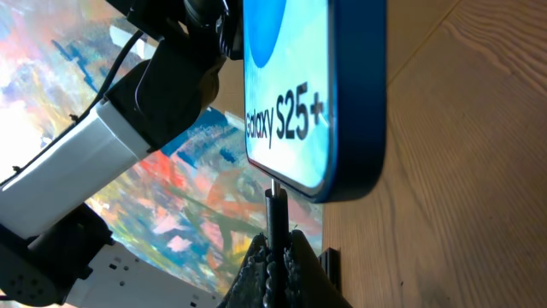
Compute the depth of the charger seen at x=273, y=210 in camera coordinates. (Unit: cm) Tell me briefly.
In camera coordinates, the charger seen at x=273, y=210 has a depth of 8.5 centimetres.
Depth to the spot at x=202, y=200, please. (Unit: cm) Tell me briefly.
In camera coordinates, the spot at x=202, y=200 has a depth of 107.7 centimetres.
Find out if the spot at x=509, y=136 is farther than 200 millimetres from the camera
Yes.
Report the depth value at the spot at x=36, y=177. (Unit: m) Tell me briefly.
The distance between the lens and the spot at x=36, y=177 is 0.240 metres.
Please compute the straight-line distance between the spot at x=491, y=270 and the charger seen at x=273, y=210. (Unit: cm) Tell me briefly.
The spot at x=491, y=270 and the charger seen at x=273, y=210 sit about 29.9 centimetres from each other.
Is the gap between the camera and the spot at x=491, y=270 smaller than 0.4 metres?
Yes.
